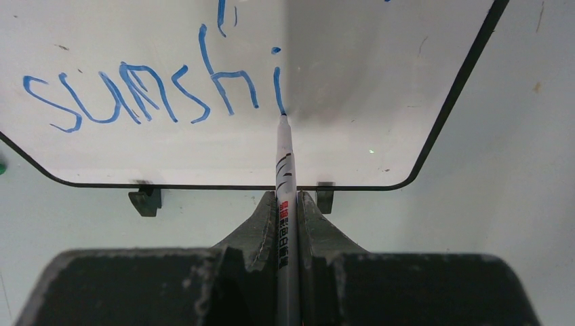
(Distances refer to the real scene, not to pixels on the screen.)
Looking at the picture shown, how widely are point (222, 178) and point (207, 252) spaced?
20.6 cm

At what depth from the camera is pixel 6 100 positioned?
0.175 meters

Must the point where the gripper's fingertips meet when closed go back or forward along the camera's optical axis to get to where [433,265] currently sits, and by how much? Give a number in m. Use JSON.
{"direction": "back", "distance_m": 0.116}

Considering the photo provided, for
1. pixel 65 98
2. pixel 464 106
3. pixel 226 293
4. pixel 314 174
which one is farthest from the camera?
pixel 464 106

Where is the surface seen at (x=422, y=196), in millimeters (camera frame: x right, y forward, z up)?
(119, 261, -28)

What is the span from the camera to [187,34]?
14.1cm

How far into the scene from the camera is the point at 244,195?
0.266 m

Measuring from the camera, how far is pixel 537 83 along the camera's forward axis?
25.0 cm

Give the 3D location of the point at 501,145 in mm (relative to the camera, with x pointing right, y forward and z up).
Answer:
(187, 256, 18)

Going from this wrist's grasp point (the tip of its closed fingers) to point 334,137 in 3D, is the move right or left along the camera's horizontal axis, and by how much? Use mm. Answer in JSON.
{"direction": "right", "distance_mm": 30}

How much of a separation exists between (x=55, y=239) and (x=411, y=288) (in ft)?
1.138

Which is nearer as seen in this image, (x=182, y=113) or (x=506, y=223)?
(x=182, y=113)

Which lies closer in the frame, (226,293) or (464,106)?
(226,293)

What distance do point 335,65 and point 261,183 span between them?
0.120 metres

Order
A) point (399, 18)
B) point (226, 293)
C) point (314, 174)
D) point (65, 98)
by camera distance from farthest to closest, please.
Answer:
point (314, 174) → point (65, 98) → point (399, 18) → point (226, 293)

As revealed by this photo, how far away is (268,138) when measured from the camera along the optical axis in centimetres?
19.9

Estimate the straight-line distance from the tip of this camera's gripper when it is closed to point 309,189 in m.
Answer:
0.094

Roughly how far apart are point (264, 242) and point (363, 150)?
0.462 ft

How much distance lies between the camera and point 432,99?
167 mm

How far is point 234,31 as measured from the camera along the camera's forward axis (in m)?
0.140

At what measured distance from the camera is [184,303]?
3.0 centimetres

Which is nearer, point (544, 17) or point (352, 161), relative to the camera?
point (352, 161)

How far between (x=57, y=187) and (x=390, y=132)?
0.985ft

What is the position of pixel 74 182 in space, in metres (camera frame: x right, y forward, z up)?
(-0.182, 0.243, -0.014)

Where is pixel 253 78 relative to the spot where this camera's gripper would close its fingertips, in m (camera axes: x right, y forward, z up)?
(-0.020, 0.011, 0.065)

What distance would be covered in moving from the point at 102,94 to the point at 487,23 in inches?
8.05

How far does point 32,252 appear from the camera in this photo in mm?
278
